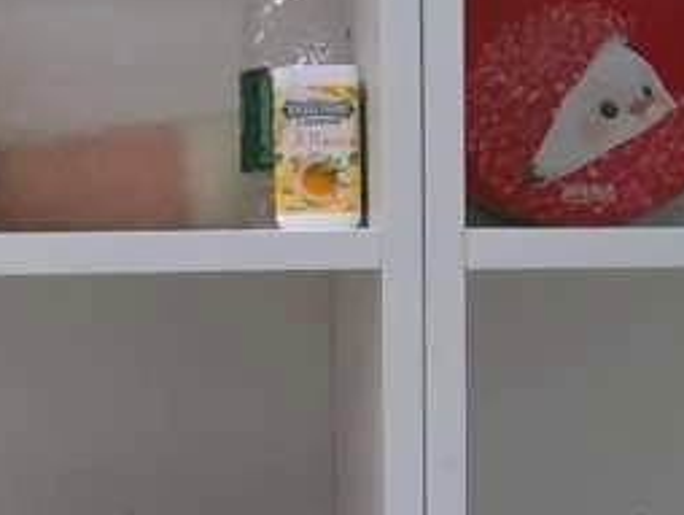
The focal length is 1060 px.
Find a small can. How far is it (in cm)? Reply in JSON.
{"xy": [319, 125], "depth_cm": 50.9}
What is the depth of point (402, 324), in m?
0.476
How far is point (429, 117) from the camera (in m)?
0.472
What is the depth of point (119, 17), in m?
0.686
